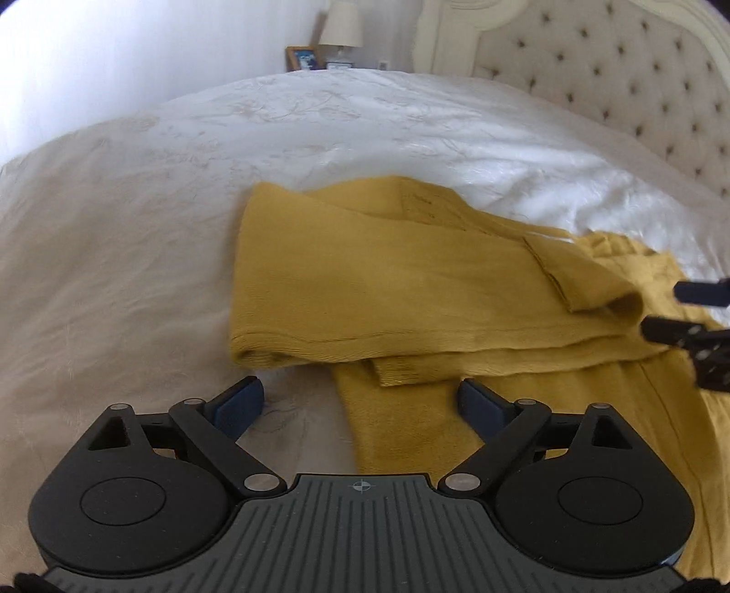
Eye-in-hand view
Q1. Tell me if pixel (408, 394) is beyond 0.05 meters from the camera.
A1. yes

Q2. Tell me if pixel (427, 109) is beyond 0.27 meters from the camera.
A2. yes

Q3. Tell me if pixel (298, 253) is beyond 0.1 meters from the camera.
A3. yes

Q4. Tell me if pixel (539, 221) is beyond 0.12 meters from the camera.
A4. yes

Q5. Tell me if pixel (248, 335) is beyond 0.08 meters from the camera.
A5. yes

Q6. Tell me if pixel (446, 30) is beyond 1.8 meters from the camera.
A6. no

